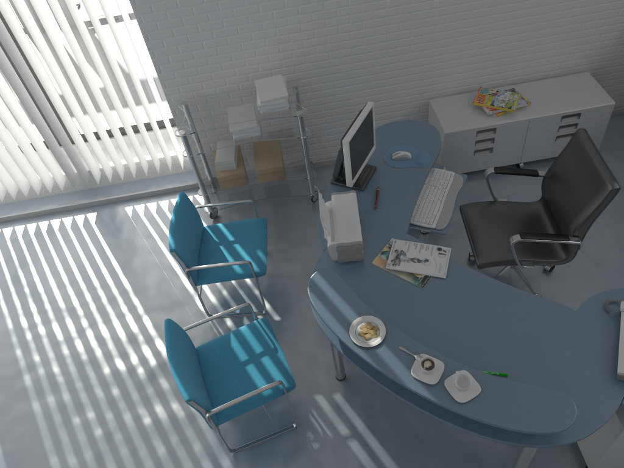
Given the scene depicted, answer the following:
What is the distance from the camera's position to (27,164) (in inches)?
171

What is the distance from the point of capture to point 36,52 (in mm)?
4113

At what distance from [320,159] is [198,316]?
5.48ft

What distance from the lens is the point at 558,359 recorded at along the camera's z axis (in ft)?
7.63

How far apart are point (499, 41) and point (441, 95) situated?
56 centimetres

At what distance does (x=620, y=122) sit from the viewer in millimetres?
4409

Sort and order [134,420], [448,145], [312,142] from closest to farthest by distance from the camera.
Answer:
[134,420]
[448,145]
[312,142]

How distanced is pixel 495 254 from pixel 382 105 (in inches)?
63.2

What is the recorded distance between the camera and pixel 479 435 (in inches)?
84.9

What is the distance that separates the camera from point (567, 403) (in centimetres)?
205

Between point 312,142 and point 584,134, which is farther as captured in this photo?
point 312,142

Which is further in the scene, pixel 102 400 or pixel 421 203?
pixel 102 400

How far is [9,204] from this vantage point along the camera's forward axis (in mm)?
4640

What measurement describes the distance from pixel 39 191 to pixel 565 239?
12.9 ft

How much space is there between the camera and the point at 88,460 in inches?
120

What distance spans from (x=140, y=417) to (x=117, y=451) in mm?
213

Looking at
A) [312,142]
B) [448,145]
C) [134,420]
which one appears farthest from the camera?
[312,142]

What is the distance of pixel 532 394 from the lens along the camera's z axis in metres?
2.09

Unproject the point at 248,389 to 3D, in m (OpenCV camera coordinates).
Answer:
(-0.33, 0.80, 2.79)

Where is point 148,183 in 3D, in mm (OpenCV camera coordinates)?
(-1390, -434, 4607)

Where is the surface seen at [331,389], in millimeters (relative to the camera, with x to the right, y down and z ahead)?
(116, 909, 3169)

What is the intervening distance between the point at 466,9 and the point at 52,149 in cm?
320

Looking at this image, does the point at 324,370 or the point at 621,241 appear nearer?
the point at 324,370
